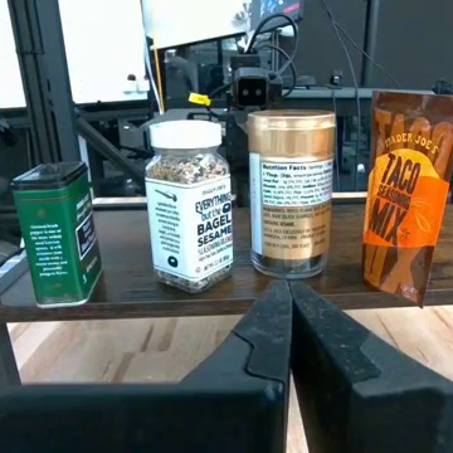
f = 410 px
Prompt: Which way does the green tin near x=50, y=189 travel if it's shoved outward, away from the photo's middle, left or right?
Response: left

Prompt: Does moving the gold-lidded jar near x=291, y=134 rightward, as the camera sees it, eat into the gap between it and the taco mix pouch near x=417, y=120?
Response: yes

Prompt: Which way should the camera turn, right or left, for the green tin near x=50, y=189 to leave the frame before whatever is at the centre of the current view does?
Response: right

Prompt: If a robot mixed up left and right and fetched what it thought was the left one of the taco mix pouch near x=417, y=120 and the gold-lidded jar near x=291, y=134 in this image, which would it bring, the gold-lidded jar near x=291, y=134 or the taco mix pouch near x=417, y=120?
Response: the taco mix pouch

